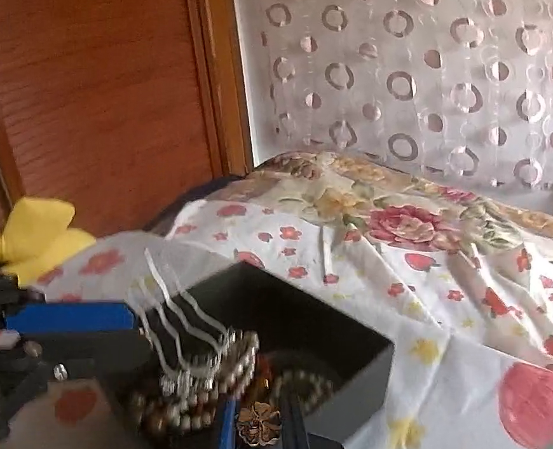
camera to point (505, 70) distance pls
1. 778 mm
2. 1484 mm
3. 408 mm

2

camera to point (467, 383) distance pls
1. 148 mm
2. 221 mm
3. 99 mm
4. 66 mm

2

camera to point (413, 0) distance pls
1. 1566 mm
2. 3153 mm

1

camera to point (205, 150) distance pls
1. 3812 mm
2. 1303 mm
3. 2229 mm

2

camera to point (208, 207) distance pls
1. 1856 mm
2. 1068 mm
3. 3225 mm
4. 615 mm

2

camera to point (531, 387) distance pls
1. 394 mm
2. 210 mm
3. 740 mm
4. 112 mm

2

